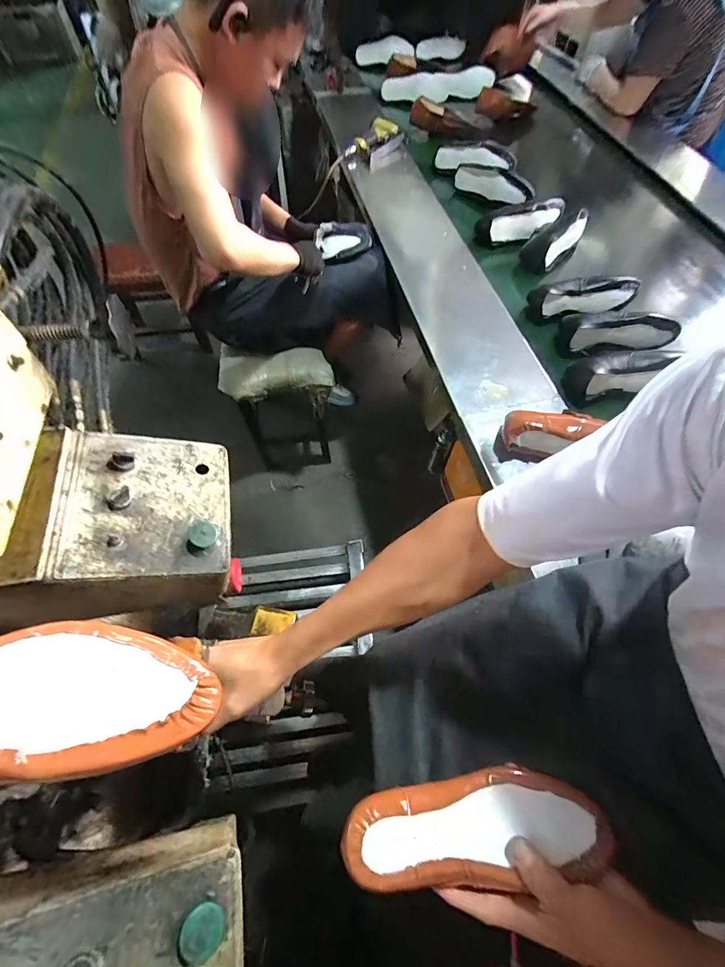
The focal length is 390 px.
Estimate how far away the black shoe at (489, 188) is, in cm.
115.0
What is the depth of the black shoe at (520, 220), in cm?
108.4
